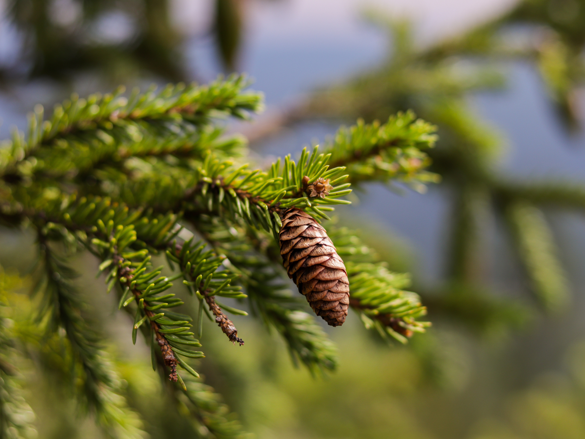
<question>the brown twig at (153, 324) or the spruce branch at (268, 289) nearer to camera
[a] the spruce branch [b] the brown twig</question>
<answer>[b] the brown twig</answer>
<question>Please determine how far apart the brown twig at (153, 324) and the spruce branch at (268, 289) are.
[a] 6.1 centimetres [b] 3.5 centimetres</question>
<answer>[a] 6.1 centimetres</answer>
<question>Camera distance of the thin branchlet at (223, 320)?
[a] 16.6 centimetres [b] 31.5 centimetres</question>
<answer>[a] 16.6 centimetres</answer>
